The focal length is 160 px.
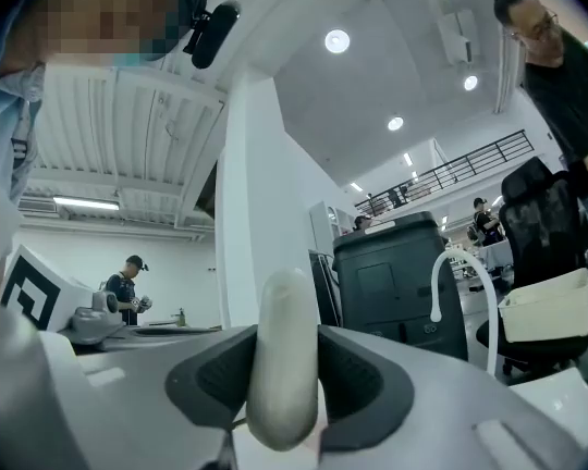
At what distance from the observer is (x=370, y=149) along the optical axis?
509.5 centimetres

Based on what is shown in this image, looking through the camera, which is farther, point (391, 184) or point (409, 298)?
point (391, 184)

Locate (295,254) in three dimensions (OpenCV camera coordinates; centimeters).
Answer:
(0.5, 6.3, 54.1)

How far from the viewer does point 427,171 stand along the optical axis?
4397 millimetres

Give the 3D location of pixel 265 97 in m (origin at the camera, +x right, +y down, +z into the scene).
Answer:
(-0.165, -0.789, 0.791)

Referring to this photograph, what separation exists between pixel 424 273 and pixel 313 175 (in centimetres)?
264.0

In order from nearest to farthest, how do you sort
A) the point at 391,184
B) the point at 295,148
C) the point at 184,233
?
the point at 295,148
the point at 184,233
the point at 391,184

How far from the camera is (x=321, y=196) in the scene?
277.0 centimetres

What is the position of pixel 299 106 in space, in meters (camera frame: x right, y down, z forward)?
(0.146, -3.419, 3.777)

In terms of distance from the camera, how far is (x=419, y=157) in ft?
14.846

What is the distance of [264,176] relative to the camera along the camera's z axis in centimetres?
56.2

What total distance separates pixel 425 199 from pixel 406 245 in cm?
507.4

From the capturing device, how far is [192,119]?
4.527ft

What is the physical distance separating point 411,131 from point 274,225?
20.572 feet

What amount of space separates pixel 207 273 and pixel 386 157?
6.800 metres

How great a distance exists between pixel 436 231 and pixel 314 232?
1.719 m

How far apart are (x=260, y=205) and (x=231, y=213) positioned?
0.422 feet

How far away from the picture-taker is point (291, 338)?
7.6cm

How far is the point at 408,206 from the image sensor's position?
447.1 cm

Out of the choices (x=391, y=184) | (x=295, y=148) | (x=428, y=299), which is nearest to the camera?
(x=428, y=299)

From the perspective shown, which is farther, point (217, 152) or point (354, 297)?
point (217, 152)

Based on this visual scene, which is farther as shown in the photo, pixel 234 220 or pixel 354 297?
pixel 354 297

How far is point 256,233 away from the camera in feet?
1.515
